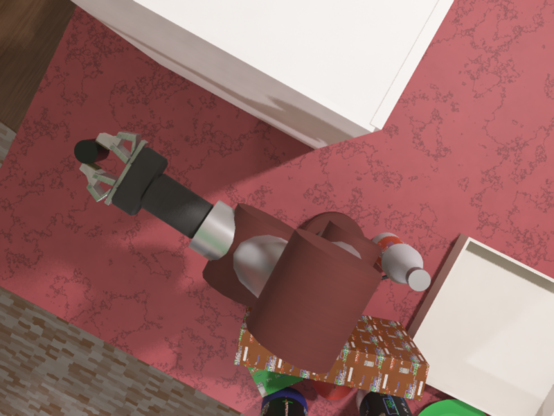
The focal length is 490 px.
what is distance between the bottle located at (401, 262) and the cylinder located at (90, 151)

approx 17.7 inches

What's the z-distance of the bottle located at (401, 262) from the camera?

Around 28.4 inches.

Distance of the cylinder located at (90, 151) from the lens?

Maybe 22.1 inches.

